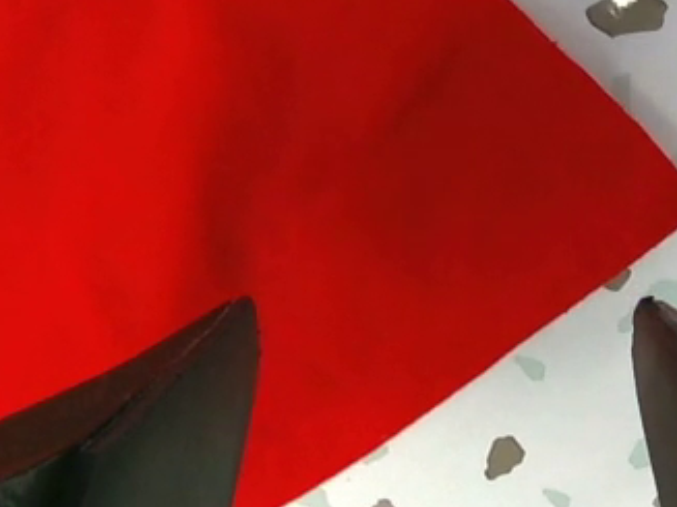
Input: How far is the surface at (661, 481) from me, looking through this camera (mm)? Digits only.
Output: 126
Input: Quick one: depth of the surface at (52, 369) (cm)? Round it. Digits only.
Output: 21
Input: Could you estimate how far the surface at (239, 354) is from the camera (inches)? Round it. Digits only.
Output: 5
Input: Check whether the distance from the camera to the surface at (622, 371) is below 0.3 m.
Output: yes
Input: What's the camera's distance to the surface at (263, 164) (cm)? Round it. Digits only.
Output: 17
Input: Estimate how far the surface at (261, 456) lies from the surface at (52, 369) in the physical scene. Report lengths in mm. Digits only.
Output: 54
